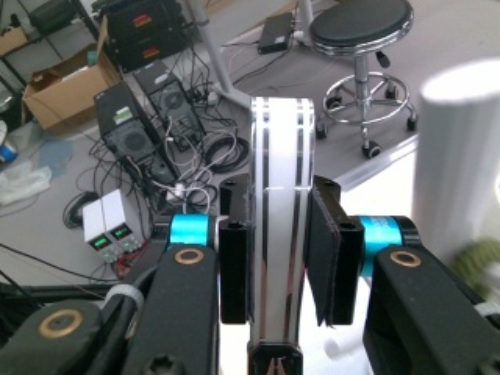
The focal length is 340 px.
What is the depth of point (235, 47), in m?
2.29
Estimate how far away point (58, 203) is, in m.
1.74
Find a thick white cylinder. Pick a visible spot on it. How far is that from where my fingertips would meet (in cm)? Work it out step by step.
Where the fingertips would meet: at (273, 210), depth ≈ 11.4 cm
Thick white cylinder: at (471, 96), depth ≈ 7.2 cm
Ahead = object depth − fingertip depth = 7.2 − 11.4 = -4.2 cm
Right of the fingertips ≈ 3.9 cm
Down from the fingertips ≈ -2.7 cm
Straight-line distance = √(ahead² + right² + down²) = √((-4.2)² + 3.9² + (-2.7)²) = 6.3 cm
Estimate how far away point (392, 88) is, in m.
1.40
